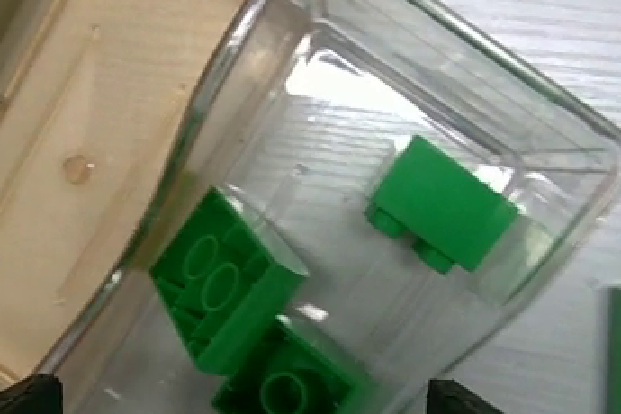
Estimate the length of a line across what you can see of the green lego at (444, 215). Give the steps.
Actual size: about 3.1 cm
Endpoints: (387, 173), (490, 249)
Apparent size = sqrt((490 - 387)^2 + (249 - 173)^2) = 128 px
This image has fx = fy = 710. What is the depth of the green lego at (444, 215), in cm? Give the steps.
Distance from the camera = focal length * actual size / apparent size = 710 * 3.1 / 128 = 17.2 cm
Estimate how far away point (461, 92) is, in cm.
17.2
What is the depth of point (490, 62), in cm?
13.7
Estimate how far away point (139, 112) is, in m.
0.21
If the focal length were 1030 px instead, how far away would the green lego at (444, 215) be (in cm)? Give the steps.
Distance from the camera = focal length * actual size / apparent size = 1030 * 3.1 / 128 = 24.9 cm
